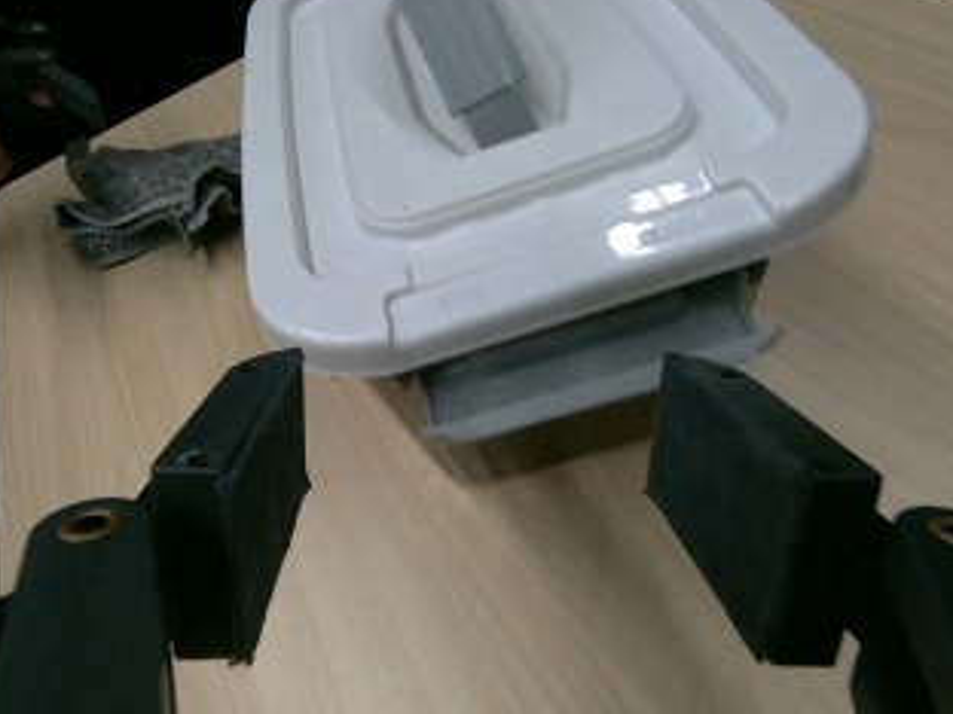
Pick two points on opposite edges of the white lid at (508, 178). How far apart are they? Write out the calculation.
Actual size ~ 17.1 cm
Edge pixels: (245, 178), (859, 178)
Apparent size = 859 - 245 = 614 px
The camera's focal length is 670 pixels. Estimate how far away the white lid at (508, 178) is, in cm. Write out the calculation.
Distance = focal length * actual size / apparent size = 670 * 17.1 / 614 = 18.7 cm
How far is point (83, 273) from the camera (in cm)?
45.1
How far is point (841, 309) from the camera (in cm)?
27.7
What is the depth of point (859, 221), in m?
0.300
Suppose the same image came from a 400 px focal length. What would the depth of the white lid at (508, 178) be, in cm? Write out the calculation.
Distance = focal length * actual size / apparent size = 400 * 17.1 / 614 = 11.1 cm
